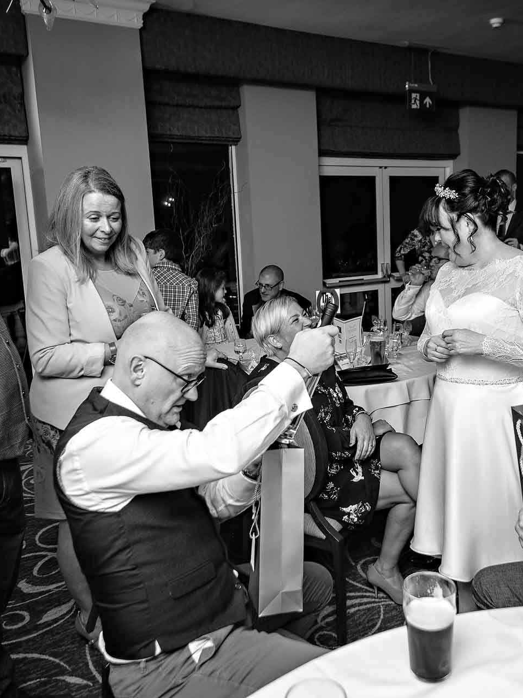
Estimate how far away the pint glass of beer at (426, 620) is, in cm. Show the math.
Edges: (429, 571), (429, 682)
Physical size ≈ 16.9 cm
Size in the image = 682 - 571 = 111 px
Focal length ≈ 660 px
Depth = focal length * physical size / size in the image = 660 * 16.9 / 111 = 100.5 cm
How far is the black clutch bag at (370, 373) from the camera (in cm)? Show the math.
Edges: (340, 379), (395, 373)
Physical size ≈ 26.4 cm
Size in the image = sqrt((395 - 340)^2 + (379 - 373)^2) = 55 px
Depth = focal length * physical size / size in the image = 660 * 26.4 / 55 = 316.8 cm
